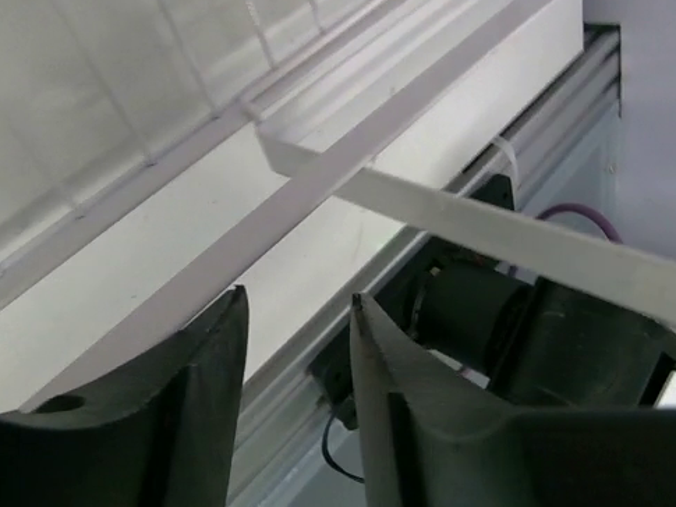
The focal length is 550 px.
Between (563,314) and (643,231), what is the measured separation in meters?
0.39

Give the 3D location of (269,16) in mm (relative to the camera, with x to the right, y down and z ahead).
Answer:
(-29, -100, 226)

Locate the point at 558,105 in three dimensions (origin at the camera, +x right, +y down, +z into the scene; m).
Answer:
(0.173, -0.117, 0.429)

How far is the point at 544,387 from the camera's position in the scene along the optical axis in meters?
0.27

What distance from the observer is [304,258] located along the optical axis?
0.29 metres

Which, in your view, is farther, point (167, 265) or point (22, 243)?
point (167, 265)

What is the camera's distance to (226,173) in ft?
0.78

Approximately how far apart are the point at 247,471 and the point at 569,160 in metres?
0.36

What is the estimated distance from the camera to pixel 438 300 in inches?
13.26

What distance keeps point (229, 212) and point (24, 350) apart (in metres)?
0.10

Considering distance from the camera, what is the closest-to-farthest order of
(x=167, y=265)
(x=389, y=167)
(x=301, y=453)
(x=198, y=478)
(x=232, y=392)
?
(x=198, y=478), (x=232, y=392), (x=167, y=265), (x=389, y=167), (x=301, y=453)

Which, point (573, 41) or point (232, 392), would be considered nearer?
point (232, 392)

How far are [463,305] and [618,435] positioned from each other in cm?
29.9

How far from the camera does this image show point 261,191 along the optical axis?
0.25 metres

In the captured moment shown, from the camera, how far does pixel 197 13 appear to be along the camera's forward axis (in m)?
0.20

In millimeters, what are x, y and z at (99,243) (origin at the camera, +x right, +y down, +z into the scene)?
(-92, -4, 206)

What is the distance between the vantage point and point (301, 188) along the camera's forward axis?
146 millimetres

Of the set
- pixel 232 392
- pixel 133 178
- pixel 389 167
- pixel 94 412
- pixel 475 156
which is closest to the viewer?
pixel 94 412

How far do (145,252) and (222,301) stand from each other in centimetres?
10.4

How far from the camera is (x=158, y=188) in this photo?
0.22 meters

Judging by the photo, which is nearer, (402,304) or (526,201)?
(402,304)

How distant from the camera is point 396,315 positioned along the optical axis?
34.4cm

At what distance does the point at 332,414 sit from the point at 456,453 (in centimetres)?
30.6
